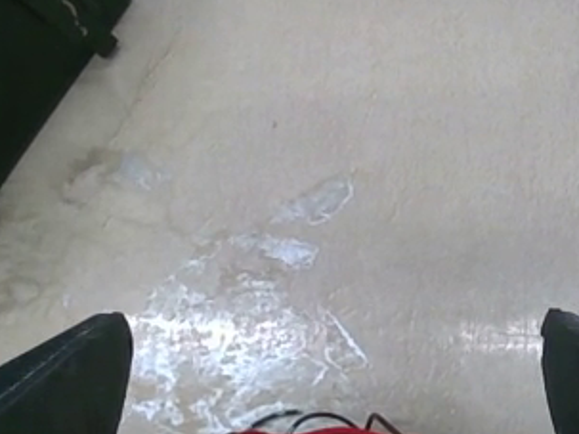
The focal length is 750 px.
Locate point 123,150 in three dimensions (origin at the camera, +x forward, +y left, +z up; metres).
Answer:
(0.307, 0.066, 0.027)

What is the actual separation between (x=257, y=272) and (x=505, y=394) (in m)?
0.097

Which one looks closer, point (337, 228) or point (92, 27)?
point (337, 228)

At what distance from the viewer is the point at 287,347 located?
265 millimetres

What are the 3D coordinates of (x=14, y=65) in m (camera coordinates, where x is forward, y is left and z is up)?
(0.289, 0.103, 0.056)

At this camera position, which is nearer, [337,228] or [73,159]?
[337,228]

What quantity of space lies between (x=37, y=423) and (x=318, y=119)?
0.642 feet

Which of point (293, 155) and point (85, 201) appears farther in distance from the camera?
point (85, 201)

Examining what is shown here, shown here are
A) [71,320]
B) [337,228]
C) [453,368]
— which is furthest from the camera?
[71,320]

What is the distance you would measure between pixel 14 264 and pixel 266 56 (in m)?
0.131

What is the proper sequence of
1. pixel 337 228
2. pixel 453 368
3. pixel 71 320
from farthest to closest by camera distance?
pixel 71 320 → pixel 337 228 → pixel 453 368

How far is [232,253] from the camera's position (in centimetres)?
28.1

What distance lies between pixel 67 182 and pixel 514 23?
0.608 feet

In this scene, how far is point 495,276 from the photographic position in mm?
250

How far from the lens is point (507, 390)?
0.785ft

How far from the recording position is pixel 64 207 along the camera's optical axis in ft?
1.012

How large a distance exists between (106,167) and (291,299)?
97 millimetres

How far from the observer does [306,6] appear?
30.0 centimetres

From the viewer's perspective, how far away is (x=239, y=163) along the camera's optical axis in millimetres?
290

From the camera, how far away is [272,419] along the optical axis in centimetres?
25.9

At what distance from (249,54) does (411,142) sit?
0.077 metres

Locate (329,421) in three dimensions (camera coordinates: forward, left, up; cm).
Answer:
(25.3, -1.4, -7.0)

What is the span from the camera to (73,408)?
121mm
